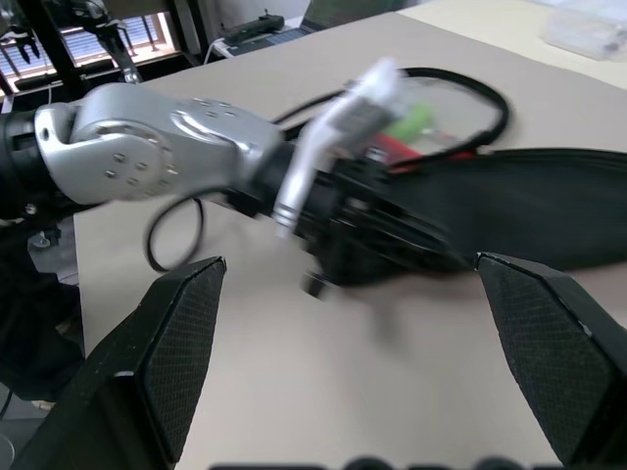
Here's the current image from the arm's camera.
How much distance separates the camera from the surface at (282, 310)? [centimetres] 26.6 cm
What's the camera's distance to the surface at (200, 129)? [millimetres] 217 mm
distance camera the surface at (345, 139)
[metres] 0.214 m
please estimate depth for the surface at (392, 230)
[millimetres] 228 mm
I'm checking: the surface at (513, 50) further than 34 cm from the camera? Yes
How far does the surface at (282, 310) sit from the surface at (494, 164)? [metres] 0.226 m
